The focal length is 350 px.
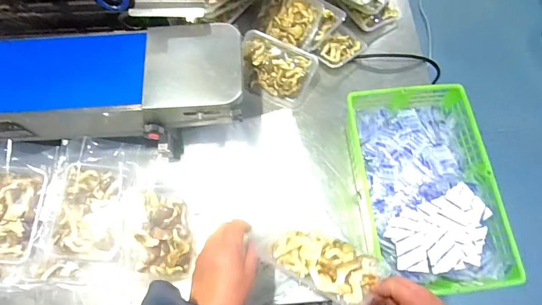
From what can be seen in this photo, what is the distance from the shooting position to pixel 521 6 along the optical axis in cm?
186.6

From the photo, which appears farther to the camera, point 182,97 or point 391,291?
point 182,97

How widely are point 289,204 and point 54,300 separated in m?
0.437

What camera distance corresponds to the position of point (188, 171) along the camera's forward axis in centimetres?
70.2

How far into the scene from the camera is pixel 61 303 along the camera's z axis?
1.948 ft

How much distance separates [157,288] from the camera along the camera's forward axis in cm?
41.1

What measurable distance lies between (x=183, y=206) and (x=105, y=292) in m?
0.205

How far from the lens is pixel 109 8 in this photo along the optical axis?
574 millimetres

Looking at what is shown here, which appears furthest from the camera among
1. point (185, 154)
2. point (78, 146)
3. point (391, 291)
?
point (185, 154)

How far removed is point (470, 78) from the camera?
2.079 m

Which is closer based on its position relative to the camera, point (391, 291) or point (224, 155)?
point (391, 291)

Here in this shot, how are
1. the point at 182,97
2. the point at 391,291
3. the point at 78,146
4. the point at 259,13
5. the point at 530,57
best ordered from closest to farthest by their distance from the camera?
the point at 391,291 → the point at 182,97 → the point at 78,146 → the point at 259,13 → the point at 530,57

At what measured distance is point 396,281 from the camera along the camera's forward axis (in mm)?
412

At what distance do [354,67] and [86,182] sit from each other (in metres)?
0.578

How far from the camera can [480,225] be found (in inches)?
21.66

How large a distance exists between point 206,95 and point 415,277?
0.436m

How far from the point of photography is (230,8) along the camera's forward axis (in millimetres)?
779

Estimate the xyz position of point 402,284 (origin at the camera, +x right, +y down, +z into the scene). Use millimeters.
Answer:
(152, 153, 408)

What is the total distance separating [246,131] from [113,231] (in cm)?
30.3

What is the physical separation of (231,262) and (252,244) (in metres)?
0.060

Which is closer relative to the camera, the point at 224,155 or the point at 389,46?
the point at 224,155

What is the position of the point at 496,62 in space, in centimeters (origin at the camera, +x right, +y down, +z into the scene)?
(125.2, -50.2, 195.3)

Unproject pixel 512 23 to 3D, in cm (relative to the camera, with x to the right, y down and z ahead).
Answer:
(129.6, -69.5, 189.1)
